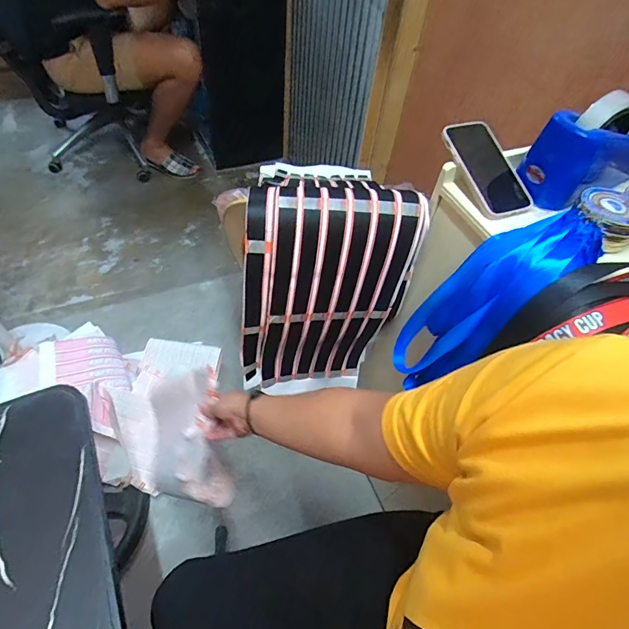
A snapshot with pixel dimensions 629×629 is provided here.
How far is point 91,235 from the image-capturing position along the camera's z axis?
5.441 feet

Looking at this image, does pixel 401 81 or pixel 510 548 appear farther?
pixel 401 81

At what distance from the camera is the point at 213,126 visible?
6.624ft

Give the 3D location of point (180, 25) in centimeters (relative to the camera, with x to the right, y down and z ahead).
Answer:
(-64.4, -138.7, 194.5)

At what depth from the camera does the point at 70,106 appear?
69.43 inches

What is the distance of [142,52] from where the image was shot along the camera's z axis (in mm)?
1581

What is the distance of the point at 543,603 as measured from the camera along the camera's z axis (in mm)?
193

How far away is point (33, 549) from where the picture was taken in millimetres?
373

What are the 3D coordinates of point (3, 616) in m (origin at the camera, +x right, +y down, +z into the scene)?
(-0.262, 0.254, 0.341)

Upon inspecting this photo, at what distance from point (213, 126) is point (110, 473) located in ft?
5.479

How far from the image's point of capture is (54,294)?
1.420 meters

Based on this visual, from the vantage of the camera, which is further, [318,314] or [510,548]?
[318,314]

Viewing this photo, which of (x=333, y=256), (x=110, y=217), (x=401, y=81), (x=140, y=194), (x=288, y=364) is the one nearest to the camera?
(x=333, y=256)

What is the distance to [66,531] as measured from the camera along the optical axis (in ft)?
1.262

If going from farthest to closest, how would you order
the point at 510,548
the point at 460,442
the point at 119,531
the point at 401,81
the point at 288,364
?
the point at 401,81 > the point at 119,531 > the point at 288,364 > the point at 460,442 > the point at 510,548

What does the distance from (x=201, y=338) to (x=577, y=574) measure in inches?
48.61

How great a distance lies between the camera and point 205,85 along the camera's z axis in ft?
6.252

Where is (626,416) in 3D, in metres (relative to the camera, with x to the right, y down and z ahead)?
(0.146, 0.048, 0.189)

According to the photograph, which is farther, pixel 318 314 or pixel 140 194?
pixel 140 194

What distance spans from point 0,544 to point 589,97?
1.341 meters

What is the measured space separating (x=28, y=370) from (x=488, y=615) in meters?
1.235

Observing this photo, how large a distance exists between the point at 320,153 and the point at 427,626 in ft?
5.914

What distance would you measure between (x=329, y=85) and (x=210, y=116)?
0.722 meters
